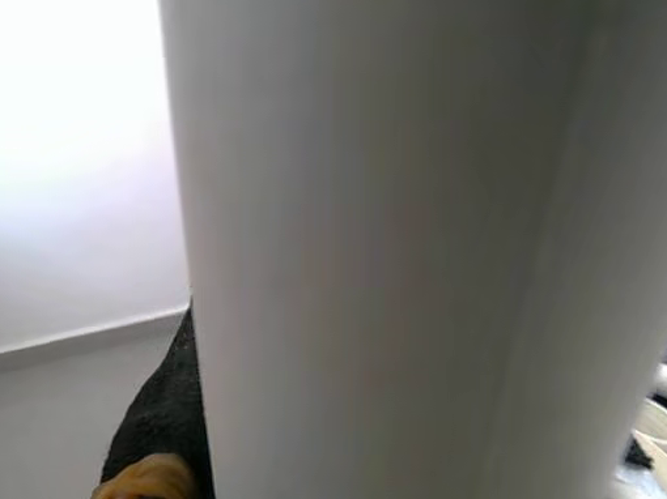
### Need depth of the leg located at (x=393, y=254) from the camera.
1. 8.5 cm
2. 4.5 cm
2. 4.5 cm

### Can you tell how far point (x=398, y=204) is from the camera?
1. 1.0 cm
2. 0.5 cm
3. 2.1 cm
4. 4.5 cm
4. 4.5 cm

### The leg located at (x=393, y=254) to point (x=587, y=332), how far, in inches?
0.7 in

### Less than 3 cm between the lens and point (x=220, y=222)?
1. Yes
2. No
2. No

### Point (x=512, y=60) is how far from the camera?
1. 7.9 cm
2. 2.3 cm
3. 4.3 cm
3. 4.3 cm

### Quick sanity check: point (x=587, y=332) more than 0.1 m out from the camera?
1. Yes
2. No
2. No

